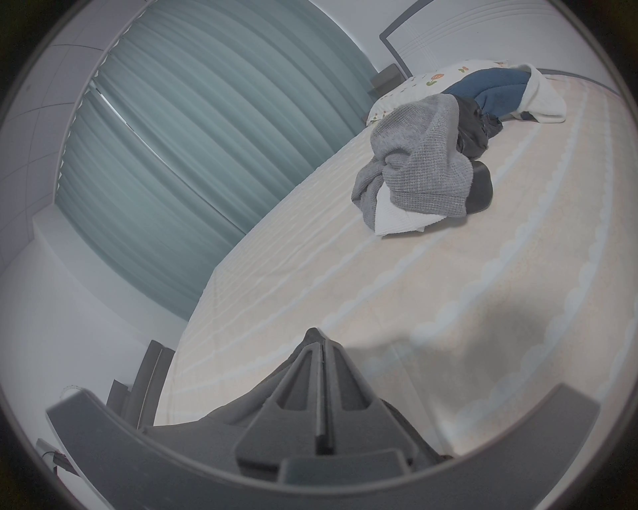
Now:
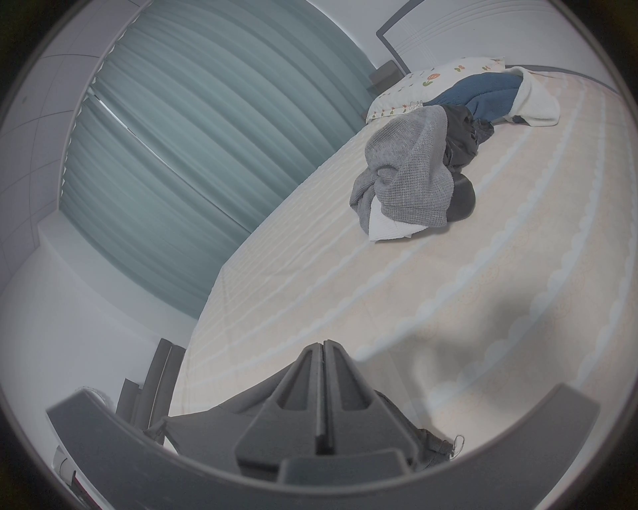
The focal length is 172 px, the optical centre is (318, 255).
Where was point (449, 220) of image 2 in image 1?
[467, 211]
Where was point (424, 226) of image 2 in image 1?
[441, 216]
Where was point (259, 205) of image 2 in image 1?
[256, 206]
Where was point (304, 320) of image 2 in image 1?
[299, 326]
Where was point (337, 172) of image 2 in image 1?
[336, 171]
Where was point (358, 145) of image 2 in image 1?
[358, 145]
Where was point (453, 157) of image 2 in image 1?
[465, 147]
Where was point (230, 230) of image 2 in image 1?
[226, 232]
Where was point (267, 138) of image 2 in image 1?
[265, 138]
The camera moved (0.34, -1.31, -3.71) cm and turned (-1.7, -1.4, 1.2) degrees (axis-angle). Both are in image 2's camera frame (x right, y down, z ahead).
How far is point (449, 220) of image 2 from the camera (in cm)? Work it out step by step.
Match in image 1: (467, 211)
Lens distortion: too large to triangulate
Depth: about 18.5 cm
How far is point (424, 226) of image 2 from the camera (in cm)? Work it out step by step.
Match in image 1: (441, 216)
Lens distortion: too large to triangulate
Depth: about 18.6 cm
